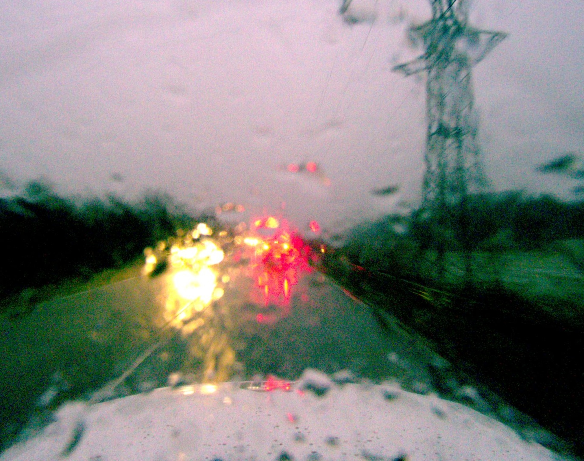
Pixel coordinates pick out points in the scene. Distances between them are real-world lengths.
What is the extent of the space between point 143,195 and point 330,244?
24001mm

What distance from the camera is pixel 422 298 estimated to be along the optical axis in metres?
8.94

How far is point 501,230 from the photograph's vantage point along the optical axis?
643 centimetres

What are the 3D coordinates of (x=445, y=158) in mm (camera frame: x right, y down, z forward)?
(9170, -4297, 23963)

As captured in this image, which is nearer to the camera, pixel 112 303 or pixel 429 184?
pixel 112 303

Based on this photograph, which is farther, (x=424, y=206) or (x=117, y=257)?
(x=424, y=206)

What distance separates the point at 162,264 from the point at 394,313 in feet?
55.1

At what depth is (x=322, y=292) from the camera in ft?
73.2

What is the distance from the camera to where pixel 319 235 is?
27.3 m

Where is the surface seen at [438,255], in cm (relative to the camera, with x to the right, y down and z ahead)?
(338, 59, 916)

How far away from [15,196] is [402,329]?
19.9m

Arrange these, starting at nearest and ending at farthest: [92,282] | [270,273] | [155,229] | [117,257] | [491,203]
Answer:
[491,203] < [92,282] < [270,273] < [117,257] < [155,229]

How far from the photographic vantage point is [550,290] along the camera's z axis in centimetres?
445

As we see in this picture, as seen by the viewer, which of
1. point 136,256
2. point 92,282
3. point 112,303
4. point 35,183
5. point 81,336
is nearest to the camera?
point 81,336

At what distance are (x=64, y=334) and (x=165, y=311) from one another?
2299 millimetres

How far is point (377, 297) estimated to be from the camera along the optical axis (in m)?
9.54

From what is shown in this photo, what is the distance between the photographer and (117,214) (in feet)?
92.8

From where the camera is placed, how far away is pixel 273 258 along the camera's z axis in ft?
70.9

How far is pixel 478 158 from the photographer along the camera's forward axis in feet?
79.9

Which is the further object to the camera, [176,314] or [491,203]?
[176,314]

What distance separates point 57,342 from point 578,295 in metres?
7.49

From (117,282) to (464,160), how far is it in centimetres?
2274

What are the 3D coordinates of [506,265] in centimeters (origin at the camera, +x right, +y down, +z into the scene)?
(358, 59, 671)
